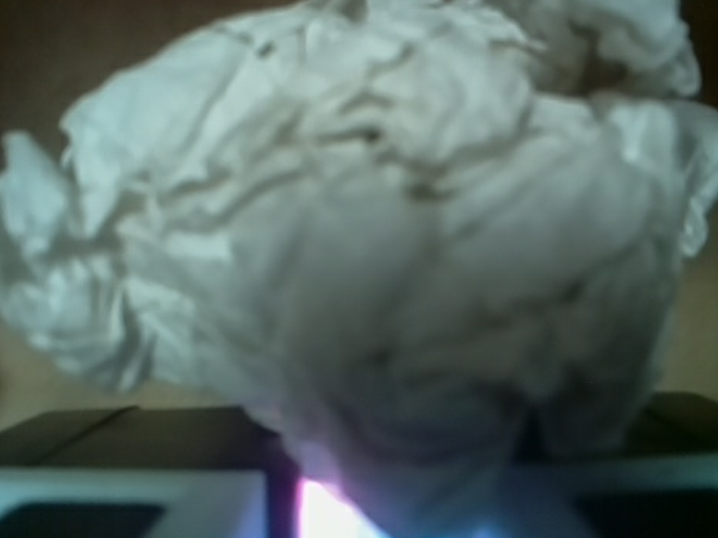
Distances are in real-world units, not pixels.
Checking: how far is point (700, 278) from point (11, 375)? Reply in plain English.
Measured point to point, point (700, 278) and point (11, 375) are 9.5 centimeters apart.
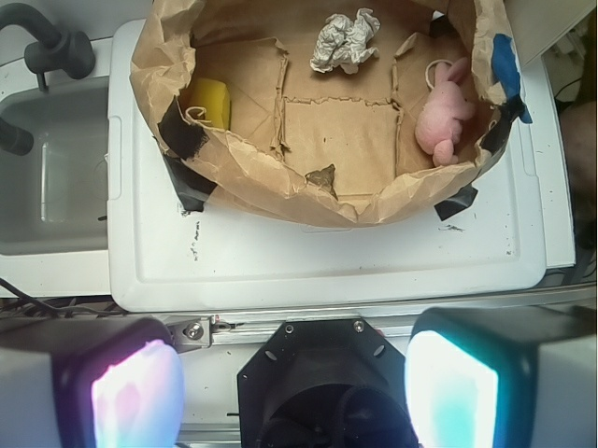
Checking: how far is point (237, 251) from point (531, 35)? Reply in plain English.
Measured point to point, point (237, 251) and point (531, 35) are 34.5 centimeters apart.
